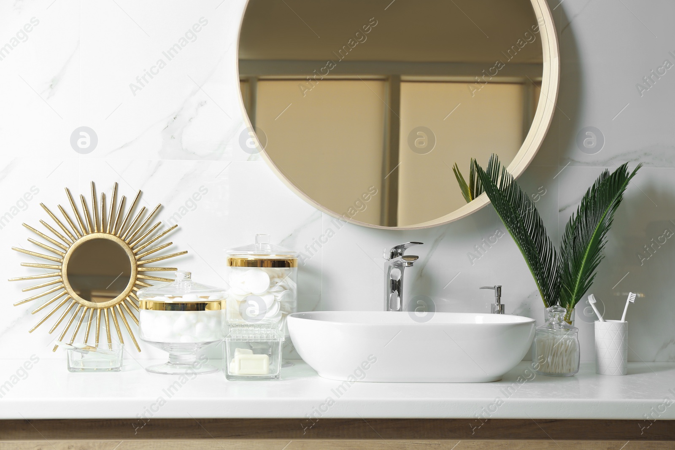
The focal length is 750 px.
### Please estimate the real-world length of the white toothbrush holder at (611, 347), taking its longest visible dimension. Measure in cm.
Approx. 10.4 cm.

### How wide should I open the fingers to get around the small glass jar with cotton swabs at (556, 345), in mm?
Approx. 87 mm.

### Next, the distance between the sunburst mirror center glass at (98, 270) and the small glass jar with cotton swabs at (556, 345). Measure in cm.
Approx. 92.5 cm.

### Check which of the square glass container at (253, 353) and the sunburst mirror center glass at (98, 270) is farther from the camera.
The sunburst mirror center glass.

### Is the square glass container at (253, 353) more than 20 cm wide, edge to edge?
No.

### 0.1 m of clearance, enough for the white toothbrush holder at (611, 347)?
Yes.

